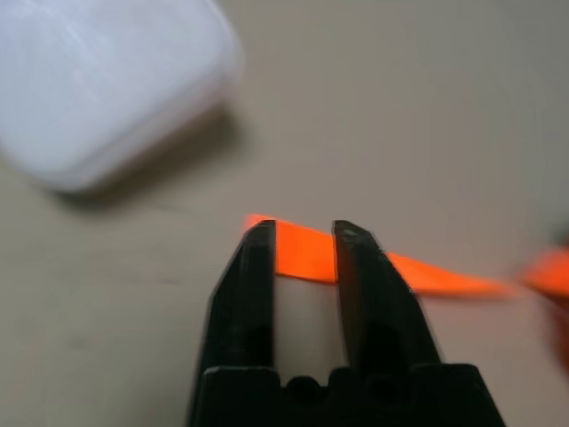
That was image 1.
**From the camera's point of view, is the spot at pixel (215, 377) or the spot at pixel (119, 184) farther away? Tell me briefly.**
Probably the spot at pixel (119, 184).

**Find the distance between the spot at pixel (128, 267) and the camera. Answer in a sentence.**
That's 0.117 metres.

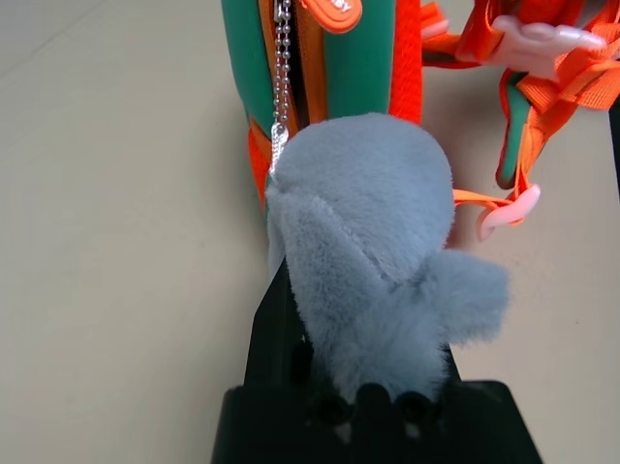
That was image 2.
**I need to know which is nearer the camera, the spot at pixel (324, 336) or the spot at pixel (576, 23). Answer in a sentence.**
I'd say the spot at pixel (324, 336).

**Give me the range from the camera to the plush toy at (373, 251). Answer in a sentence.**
It's 0.079 metres away.

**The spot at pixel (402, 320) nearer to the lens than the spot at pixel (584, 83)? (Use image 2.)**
yep

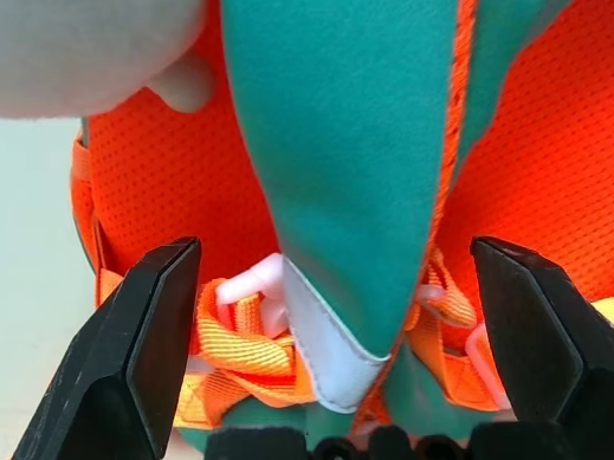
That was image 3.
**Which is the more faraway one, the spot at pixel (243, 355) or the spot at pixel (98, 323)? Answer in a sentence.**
The spot at pixel (243, 355) is more distant.

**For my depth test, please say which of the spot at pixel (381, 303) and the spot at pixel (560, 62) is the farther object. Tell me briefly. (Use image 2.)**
Farther: the spot at pixel (560, 62)

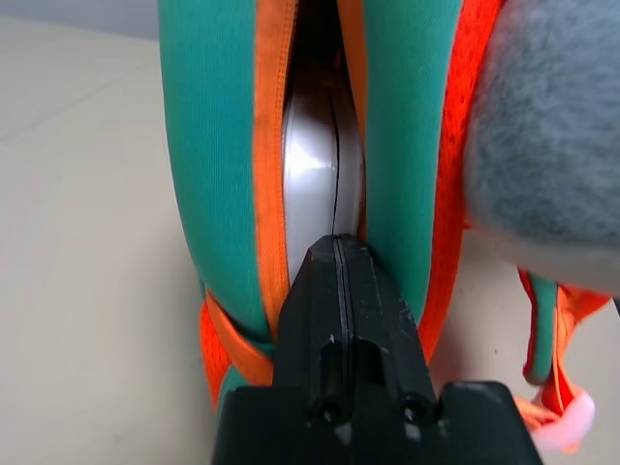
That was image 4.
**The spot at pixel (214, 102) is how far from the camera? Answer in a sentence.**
I'd say 0.080 metres.

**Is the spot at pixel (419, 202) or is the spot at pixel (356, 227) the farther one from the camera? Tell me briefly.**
The spot at pixel (356, 227), by depth.

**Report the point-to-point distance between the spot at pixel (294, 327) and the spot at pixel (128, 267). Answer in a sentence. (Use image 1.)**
My estimate is 0.062 metres.

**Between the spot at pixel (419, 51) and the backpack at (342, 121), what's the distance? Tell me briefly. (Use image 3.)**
Somewhere around 0.017 metres.

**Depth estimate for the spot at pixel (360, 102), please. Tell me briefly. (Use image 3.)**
About 0.078 metres from the camera.

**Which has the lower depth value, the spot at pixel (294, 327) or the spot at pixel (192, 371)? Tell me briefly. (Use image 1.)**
Closer: the spot at pixel (192, 371)

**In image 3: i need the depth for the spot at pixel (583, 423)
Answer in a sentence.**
It's 0.077 metres away.

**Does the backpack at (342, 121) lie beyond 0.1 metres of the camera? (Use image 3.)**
nope

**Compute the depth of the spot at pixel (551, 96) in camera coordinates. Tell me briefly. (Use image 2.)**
Roughly 0.189 metres.

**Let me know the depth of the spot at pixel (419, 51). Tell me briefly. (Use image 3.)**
Looks like 0.074 metres.

